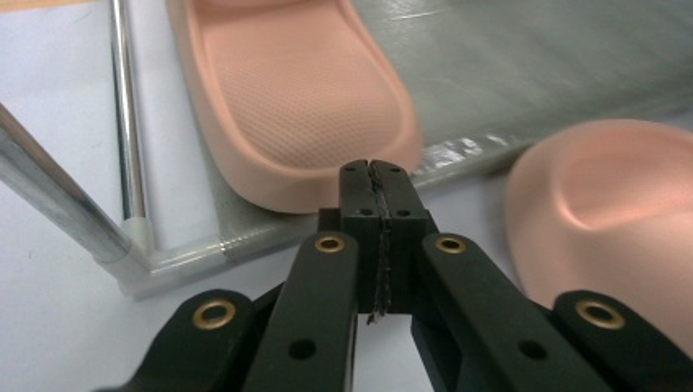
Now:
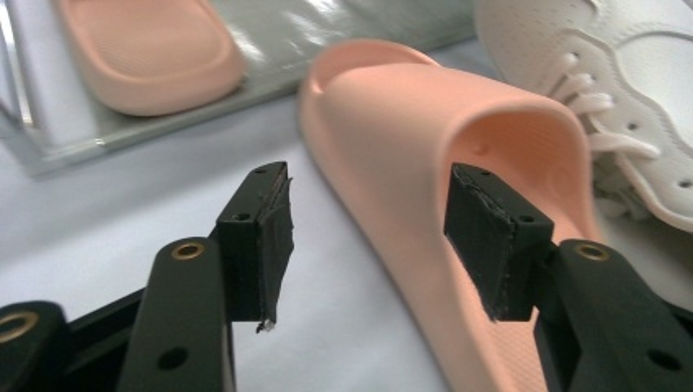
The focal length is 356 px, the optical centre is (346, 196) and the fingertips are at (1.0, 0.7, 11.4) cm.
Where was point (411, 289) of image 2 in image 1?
out of view
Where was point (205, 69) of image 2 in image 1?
[383, 157]
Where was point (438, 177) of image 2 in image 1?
out of view
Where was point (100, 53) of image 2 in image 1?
[236, 116]
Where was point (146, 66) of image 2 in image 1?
[302, 147]
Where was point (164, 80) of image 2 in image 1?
[326, 173]
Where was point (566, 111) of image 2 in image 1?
out of view
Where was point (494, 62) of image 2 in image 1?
out of view
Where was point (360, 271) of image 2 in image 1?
out of view
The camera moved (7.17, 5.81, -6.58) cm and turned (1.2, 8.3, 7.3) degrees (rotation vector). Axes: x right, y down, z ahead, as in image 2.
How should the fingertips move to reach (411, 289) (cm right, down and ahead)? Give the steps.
Match in image 1: out of view, so can't triangulate
Depth ~ 15.6 cm
Right of the camera = (x - centre x) * depth / focal length = (411 - 346) * 15.6 / 356 = 2.8 cm
Down from the camera = (y - centre y) * depth / focal length = (289 - 196) * 15.6 / 356 = 4.1 cm
From the fingertips = (right, down, depth) - fingertips = (2.8, 4.1, 15.6) - (1.0, 0.7, 11.4) = (1.8, 3.4, 4.2) cm
If I closed now, would that point be between the fingertips? no
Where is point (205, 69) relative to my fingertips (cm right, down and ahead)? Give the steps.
Match in image 1: (383, 157)
Lens distortion: small
With the camera's turn undone = (383, 157) rotated by (-1.2, -8.3, -7.3) degrees = (327, 164)
Shift in x = 327 - 205 = 122 px
Pixels from centre = 327 - 346 = -19 px
Depth = (focal length * move right - pixels from centre * move ahead) / shift = (356 * 7.17 - (-19) * (-6.58)) / 122 = (2552.52 - 125.02) / 122 = 2427.5 / 122 = 19.9 cm
Right of the camera = (x - centre x) * depth / focal length = (205 - 346) * 19.9 / 356 = -7.9 cm
Down from the camera = (y - centre y) * depth / focal length = (69 - 196) * 19.9 / 356 = -7.1 cm
From the fingertips = (right, down, depth) - fingertips = (-7.9, -7.1, 19.9) - (1.0, 0.7, 11.4) = (-8.9, -7.8, 8.5) cm
If I closed now, would that point be between the fingertips? no
